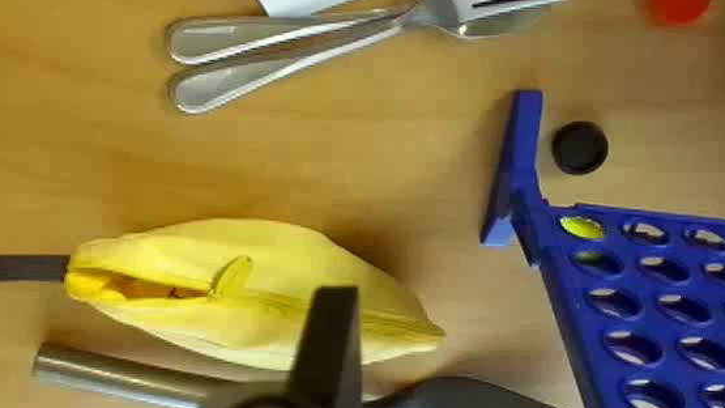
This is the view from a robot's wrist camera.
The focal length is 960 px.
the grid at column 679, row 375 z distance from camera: 392 millimetres.
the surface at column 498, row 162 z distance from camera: 542 millimetres.
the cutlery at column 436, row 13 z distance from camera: 477 millimetres.
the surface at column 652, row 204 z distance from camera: 561 millimetres.
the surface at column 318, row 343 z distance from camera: 137 millimetres.
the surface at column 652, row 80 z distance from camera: 516 millimetres.
